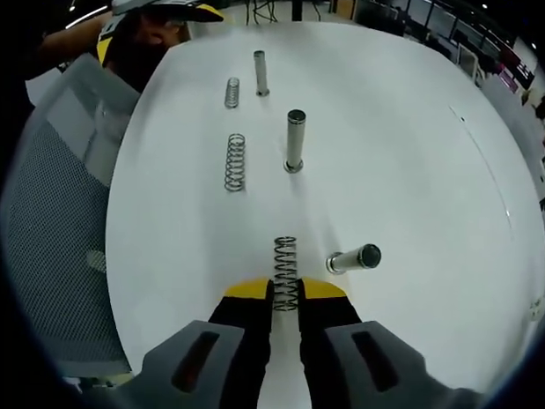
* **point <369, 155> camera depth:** 15.9 centimeters
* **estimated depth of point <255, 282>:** 10.6 centimeters
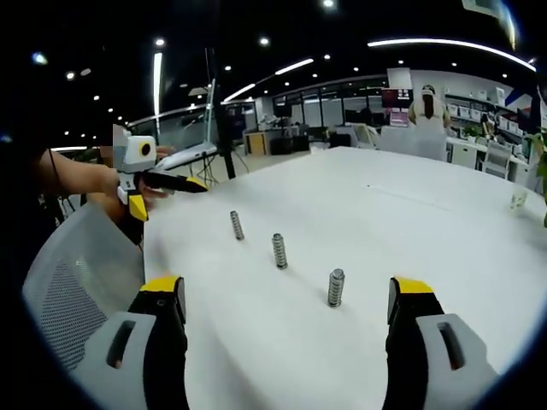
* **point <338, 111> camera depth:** 518.9 centimeters
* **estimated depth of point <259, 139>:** 533.8 centimeters
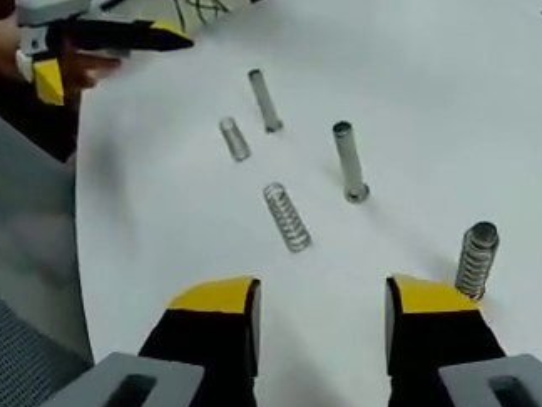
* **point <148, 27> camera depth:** 29.7 centimeters
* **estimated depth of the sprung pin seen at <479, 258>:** 12.9 centimeters
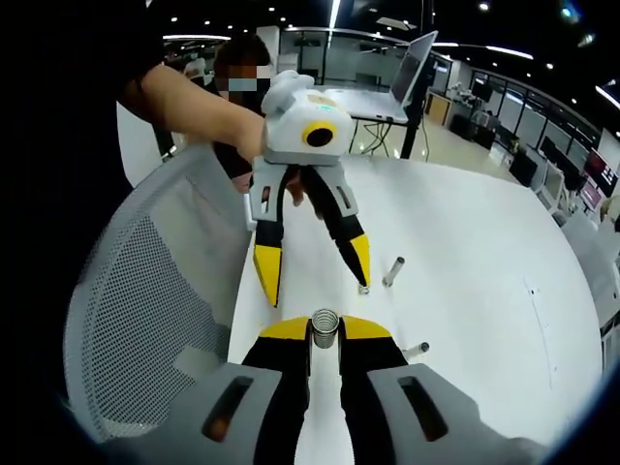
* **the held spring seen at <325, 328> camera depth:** 11.1 centimeters
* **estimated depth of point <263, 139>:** 17.3 centimeters
